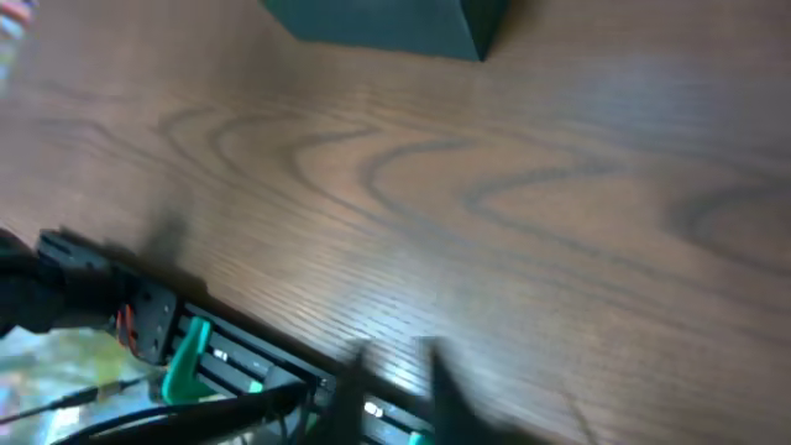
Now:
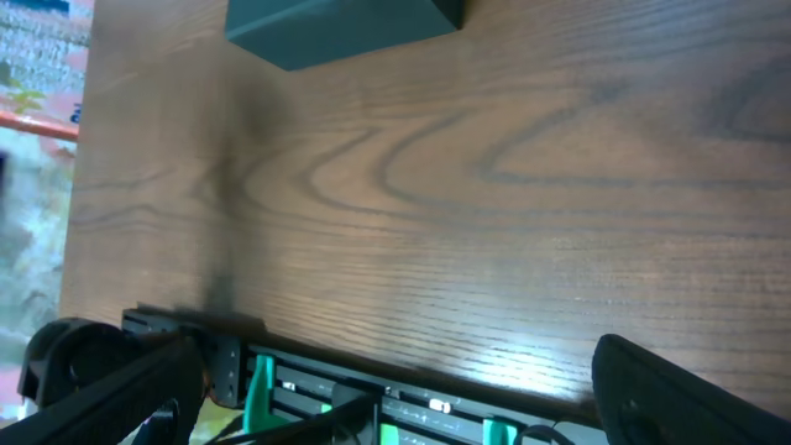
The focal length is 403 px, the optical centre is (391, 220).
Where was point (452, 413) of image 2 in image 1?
[383, 419]
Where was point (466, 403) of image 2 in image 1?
[399, 412]
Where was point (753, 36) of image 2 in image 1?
[725, 160]
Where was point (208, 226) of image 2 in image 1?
[167, 170]
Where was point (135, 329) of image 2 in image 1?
[53, 254]
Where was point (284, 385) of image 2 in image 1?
[216, 353]
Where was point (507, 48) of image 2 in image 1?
[521, 96]
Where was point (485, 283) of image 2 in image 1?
[442, 305]
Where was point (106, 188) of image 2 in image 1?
[52, 92]
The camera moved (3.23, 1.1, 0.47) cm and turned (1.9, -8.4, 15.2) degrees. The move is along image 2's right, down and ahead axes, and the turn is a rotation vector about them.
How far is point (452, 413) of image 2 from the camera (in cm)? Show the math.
Same point in image 1: (383, 419)
Lens distortion: small
Without the rotation = (383, 419) rotated by (-1.9, 8.4, -15.2) degrees = (498, 426)
Shift in x = 498 - 452 = 46 px
Pixels from centre = 498 - 391 = 107 px
Depth = (focal length · move right - pixels from centre · move ahead) / shift = (403 · 3.23 - 107 · 0.47) / 46 = (1301.69 - 50.29) / 46 = 1251.4 / 46 = 27.2 cm
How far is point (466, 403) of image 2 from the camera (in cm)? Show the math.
Same point in image 1: (399, 412)
Lens distortion: small
Without the rotation = (399, 412) rotated by (-1.9, 8.4, -15.2) degrees = (513, 416)
Shift in x = 513 - 466 = 47 px
Pixels from centre = 513 - 391 = 122 px
Depth = (focal length · move right - pixels from centre · move ahead) / shift = (403 · 3.23 - 122 · 0.47) / 47 = (1301.69 - 57.34) / 47 = 1244.35 / 47 = 26.5 cm
